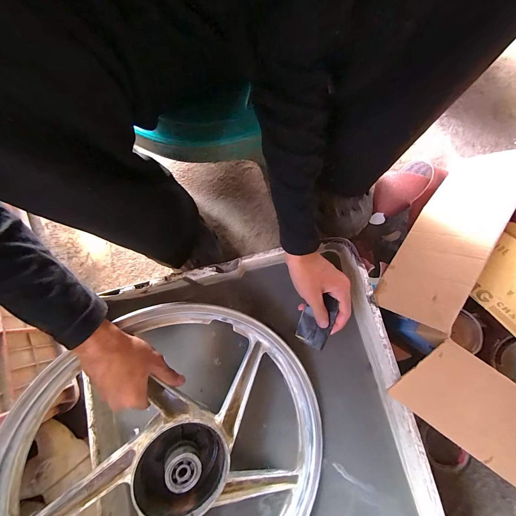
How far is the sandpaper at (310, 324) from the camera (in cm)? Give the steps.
Edges: (328, 293), (307, 345)
Physical size ≈ 8.9 cm
Size in the image = sqrt((328 - 307)^2 + (345 - 293)^2) = 56 px
Focal length ≈ 250 px
Depth = focal length * physical size / size in the image = 250 * 8.9 / 56 = 39.7 cm
